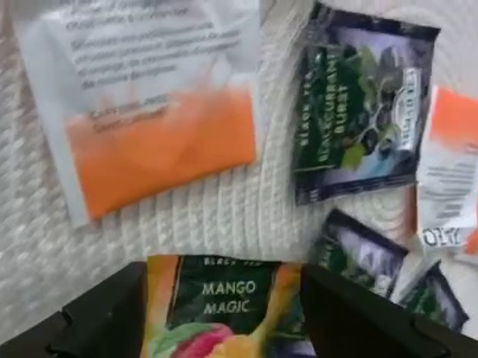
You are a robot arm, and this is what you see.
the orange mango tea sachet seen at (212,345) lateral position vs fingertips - 0.5 centimeters to the left
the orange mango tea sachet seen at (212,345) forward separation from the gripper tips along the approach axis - 0.8 centimeters
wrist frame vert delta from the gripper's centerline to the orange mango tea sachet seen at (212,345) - 2.8 centimeters down
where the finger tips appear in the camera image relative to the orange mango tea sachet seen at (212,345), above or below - above
